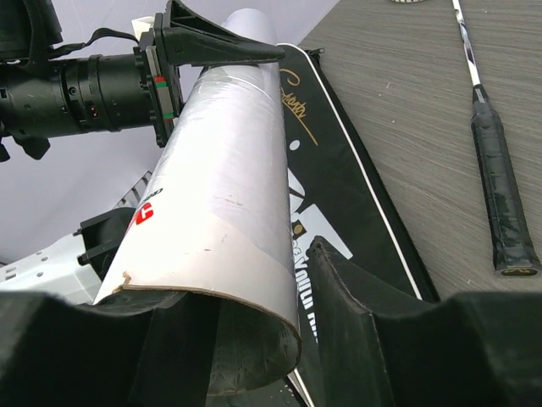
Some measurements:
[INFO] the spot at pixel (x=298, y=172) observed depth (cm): 42.2
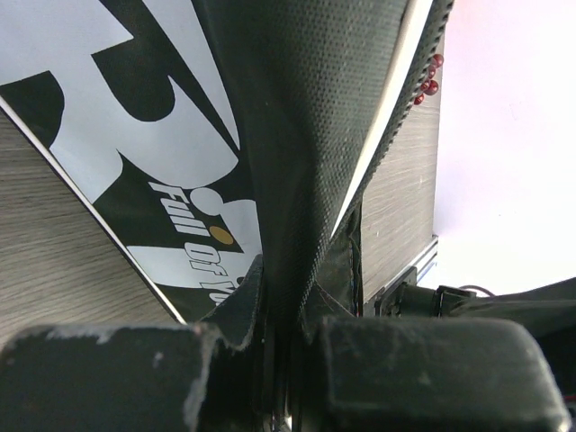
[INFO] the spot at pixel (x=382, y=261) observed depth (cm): 56.0
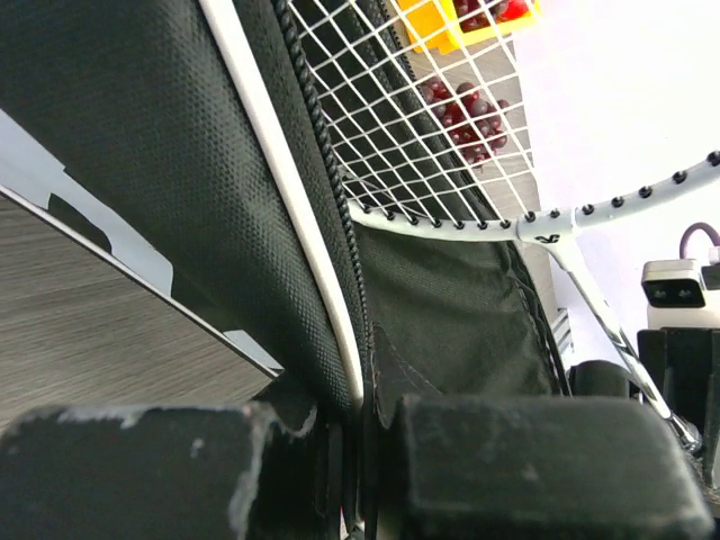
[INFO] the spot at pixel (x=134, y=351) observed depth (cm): 23.4
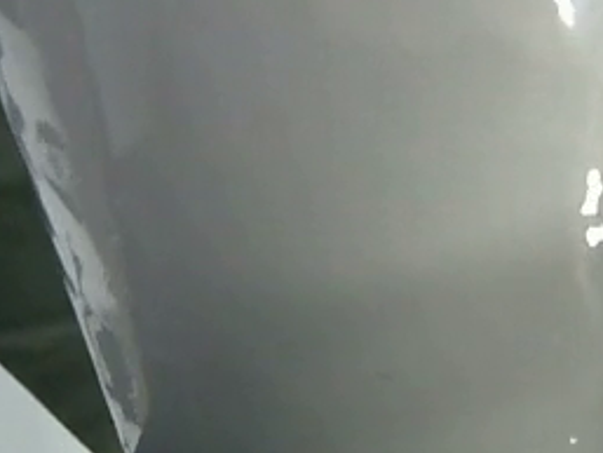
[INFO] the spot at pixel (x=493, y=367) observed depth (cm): 6.3
